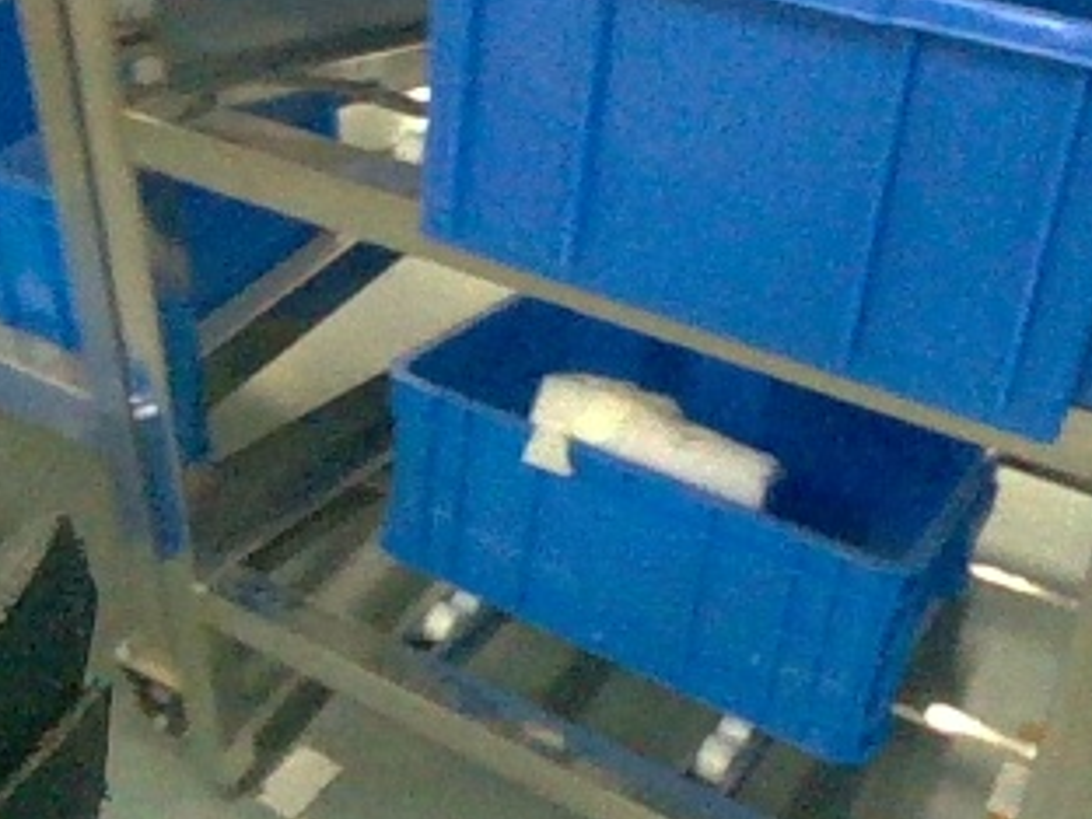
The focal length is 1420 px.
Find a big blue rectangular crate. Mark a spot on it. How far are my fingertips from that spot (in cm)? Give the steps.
Where the fingertips would meet: at (691, 567), depth ≈ 10.0 cm
Big blue rectangular crate: at (785, 610), depth ≈ 96.1 cm
Ahead = object depth − fingertip depth = 96.1 − 10.0 = 86.1 cm
Right of the fingertips ≈ 13.9 cm
Down from the fingertips ≈ 22.4 cm
Total distance = √(ahead² + right² + down²) = √(86.1² + 13.9² + 22.4²) = 90.0 cm
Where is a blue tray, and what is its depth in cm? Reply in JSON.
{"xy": [908, 110], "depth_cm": 56.6}
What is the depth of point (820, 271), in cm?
60.8
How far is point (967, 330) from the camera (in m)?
0.585
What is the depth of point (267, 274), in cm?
128.2
